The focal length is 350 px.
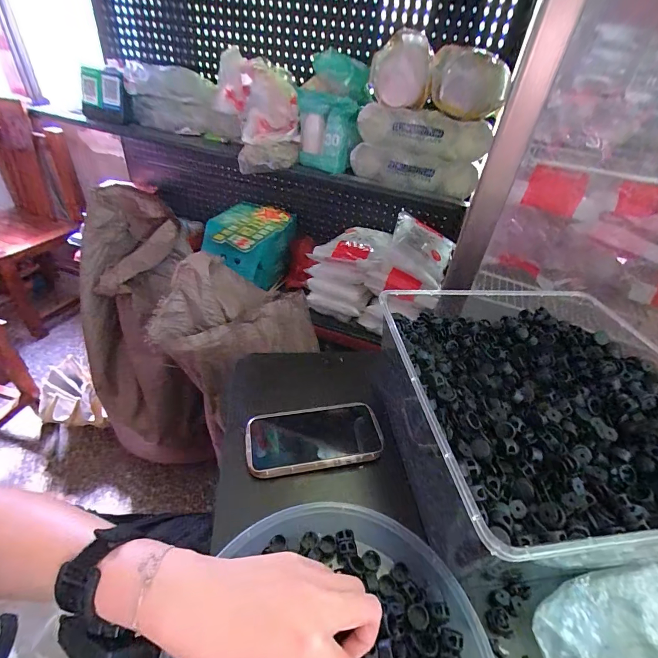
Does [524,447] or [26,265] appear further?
[26,265]

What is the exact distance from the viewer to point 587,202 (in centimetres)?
68.6

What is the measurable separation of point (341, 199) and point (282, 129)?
0.270 m

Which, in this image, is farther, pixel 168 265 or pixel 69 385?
pixel 69 385

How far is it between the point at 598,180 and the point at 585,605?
2.275 ft

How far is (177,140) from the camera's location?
101.3 cm

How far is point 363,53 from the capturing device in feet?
3.256

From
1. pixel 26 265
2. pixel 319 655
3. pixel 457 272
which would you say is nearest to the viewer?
pixel 319 655

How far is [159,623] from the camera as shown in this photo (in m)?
0.220

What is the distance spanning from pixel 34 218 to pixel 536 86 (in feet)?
6.781

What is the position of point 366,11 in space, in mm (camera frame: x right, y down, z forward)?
(97, -812, 902)

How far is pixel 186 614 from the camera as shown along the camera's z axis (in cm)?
22.2

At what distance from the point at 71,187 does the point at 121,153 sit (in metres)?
0.351

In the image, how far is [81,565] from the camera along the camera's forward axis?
0.245 meters

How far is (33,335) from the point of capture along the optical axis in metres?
1.620

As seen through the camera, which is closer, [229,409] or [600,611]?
[600,611]

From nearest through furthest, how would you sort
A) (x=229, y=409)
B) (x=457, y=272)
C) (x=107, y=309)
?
(x=457, y=272) < (x=229, y=409) < (x=107, y=309)

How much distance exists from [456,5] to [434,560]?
1107 mm

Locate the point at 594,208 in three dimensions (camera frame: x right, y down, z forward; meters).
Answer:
(0.514, -0.234, 0.684)

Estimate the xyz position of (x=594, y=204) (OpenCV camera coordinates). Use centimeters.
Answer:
(51.2, -24.0, 68.2)

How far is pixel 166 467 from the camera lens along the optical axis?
115.3cm

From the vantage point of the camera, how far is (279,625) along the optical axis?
216 millimetres

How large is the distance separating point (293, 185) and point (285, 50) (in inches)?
15.37
